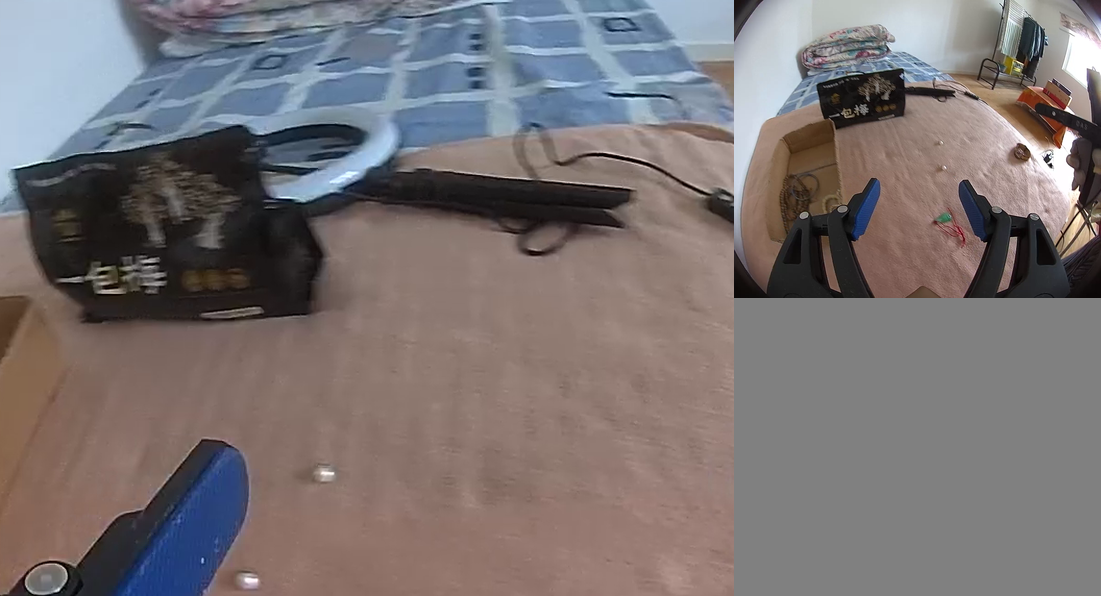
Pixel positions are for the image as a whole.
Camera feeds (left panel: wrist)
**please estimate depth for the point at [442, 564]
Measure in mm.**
Approximately 291 millimetres.

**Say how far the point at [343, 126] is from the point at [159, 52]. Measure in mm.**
Approximately 830 millimetres.

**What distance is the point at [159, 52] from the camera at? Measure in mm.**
Approximately 1305 millimetres.

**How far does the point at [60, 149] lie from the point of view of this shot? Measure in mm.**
Approximately 989 millimetres.

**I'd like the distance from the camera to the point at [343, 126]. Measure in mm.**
Approximately 695 millimetres.

